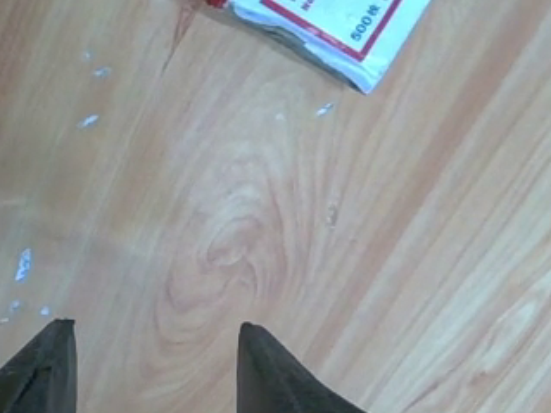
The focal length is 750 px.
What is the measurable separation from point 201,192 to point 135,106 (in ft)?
0.087

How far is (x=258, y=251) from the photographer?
18.7cm

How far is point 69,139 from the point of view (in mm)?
161

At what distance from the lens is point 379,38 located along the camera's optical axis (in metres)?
0.163

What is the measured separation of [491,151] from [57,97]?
0.108 metres

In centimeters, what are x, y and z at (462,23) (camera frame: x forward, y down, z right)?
(18.1, -4.2, 4.1)

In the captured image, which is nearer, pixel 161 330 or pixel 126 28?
pixel 126 28

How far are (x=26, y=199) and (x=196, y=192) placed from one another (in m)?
0.039

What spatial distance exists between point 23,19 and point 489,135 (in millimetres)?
116

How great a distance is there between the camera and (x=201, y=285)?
0.186 m

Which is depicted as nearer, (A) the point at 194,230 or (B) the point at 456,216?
(A) the point at 194,230

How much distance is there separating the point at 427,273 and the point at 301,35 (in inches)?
3.19

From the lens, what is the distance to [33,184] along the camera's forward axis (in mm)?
162

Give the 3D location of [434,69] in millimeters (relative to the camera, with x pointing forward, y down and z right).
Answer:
(184, -32, 36)

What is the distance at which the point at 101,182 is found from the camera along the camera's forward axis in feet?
0.548

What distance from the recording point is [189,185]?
175 millimetres

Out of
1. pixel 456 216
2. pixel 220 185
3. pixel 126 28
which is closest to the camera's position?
pixel 126 28

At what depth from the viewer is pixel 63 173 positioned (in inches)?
6.44

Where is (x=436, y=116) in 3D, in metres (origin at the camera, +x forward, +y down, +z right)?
(0.189, -0.021, 0.037)

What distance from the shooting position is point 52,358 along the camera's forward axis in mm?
113

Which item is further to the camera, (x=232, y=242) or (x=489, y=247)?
(x=489, y=247)

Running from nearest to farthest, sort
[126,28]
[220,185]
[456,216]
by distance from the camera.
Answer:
[126,28] < [220,185] < [456,216]
